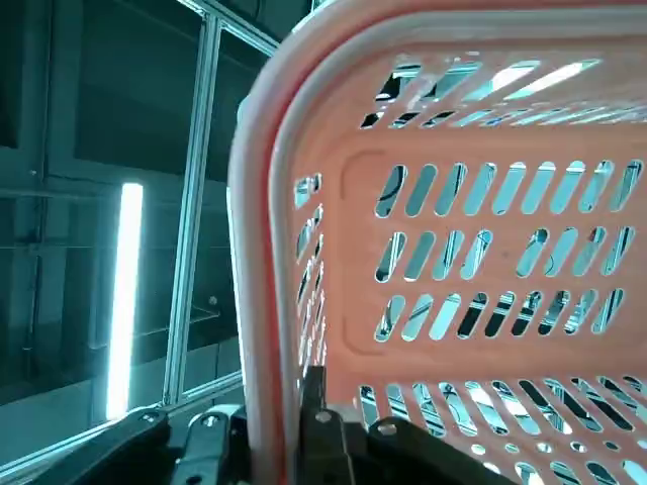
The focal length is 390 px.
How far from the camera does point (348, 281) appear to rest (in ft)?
0.815

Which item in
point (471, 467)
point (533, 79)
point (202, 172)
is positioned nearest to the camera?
point (471, 467)

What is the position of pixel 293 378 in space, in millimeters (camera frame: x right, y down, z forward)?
(-8, 35, 102)

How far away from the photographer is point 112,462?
0.293ft

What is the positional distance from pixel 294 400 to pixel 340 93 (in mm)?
79

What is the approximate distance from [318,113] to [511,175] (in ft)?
0.587

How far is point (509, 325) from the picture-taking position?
252 mm

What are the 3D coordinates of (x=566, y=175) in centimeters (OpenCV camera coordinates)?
(14.4, -4.1, 23.1)

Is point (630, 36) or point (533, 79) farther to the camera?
point (533, 79)

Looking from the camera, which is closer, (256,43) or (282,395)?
(282,395)

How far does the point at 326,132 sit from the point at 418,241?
0.286ft

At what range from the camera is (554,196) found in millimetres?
234

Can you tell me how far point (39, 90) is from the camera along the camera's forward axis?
2.237 meters

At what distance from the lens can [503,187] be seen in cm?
23.2

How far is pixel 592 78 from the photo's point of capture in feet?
0.421

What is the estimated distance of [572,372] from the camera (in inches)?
9.93

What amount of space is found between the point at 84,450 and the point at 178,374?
1.197 m

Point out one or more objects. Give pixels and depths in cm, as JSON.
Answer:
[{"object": "basket", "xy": [456, 254], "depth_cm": 24.3}]
